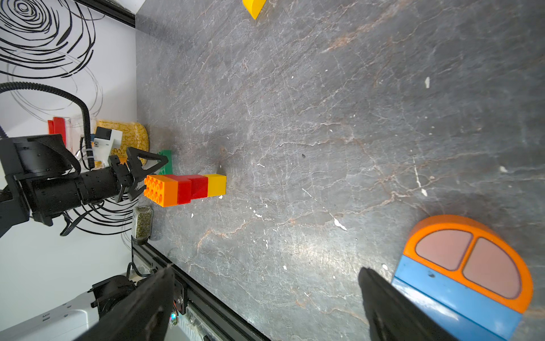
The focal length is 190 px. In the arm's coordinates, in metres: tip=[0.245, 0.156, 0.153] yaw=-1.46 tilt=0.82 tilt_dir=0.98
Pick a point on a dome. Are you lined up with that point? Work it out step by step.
Dome: pixel (469, 263)
Going straight down, the gripper lands at: (353, 223)
Error right in the picture: about 0.083 m
Error up in the picture: about -0.006 m
Picture right, in the arm's axes = (cos(yaw), sin(yaw)) = (cos(-1.46), sin(-1.46)) = (0.111, -0.994)
Picture up, in the arm's axes = (-sin(yaw), cos(yaw)) = (0.994, 0.111)
Move = error right * picture right + error up * picture up = 0.083 * (0.111, -0.994) + (-0.006) * (0.994, 0.111) = (0.003, -0.083) m
Target = tip + move = (0.245, 0.156) + (0.003, -0.083) = (0.248, 0.073) m
Distance to move = sqrt(0.003^2 + (-0.083)^2) = 0.083 m
Lined up (within 0.02 m)? 0.083 >= 0.02, so no
